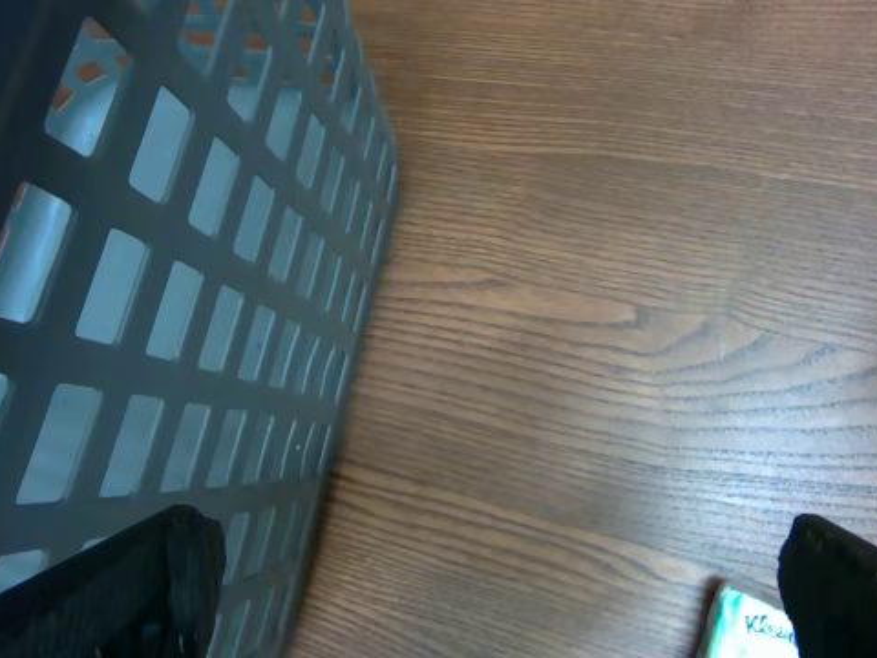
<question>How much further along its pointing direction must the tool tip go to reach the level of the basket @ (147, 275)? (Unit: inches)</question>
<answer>2.9 inches.</answer>
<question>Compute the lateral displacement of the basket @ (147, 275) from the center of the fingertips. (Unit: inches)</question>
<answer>Left by 3.6 inches.</answer>
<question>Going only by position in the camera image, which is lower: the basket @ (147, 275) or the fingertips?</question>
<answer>The fingertips.</answer>
